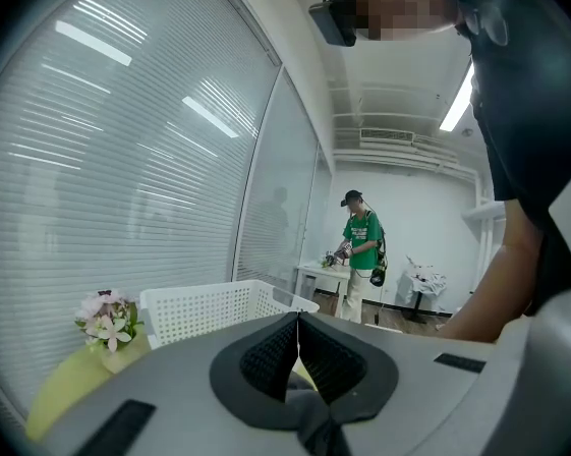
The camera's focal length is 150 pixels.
Input: Which sits in front relative to the camera, the point at <284, 102> or the point at <176, 325>?
Output: the point at <176, 325>
Input: Which of the point at <275, 225> or the point at <422, 261> is the shorter distance from the camera?
Output: the point at <275, 225>
Input: How far away does the point at <431, 231> sit from the point where this was shot?
Output: 2.12 metres
Input: Is the point at <378, 129> farther from the camera than the point at <345, 272>, or is it the other way around?
Output: the point at <378, 129>
